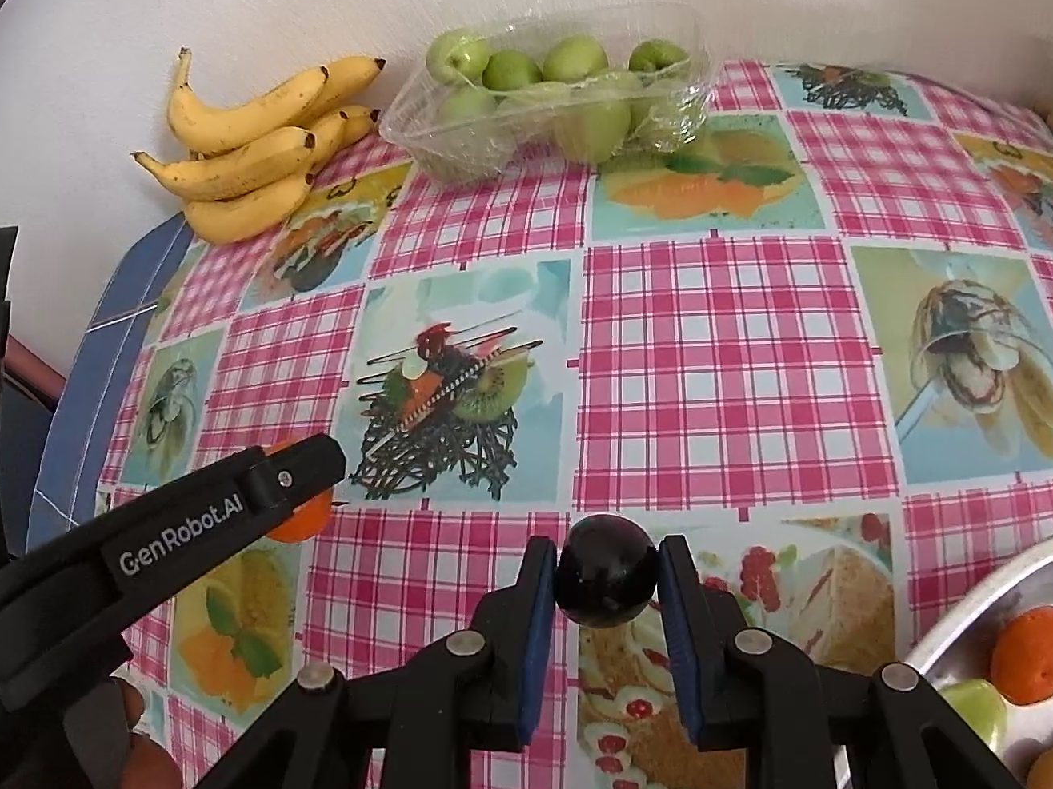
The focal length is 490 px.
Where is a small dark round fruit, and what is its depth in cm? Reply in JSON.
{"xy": [605, 573], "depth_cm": 10.6}
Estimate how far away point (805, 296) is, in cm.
19.4
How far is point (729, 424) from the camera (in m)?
0.179
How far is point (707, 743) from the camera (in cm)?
6.2
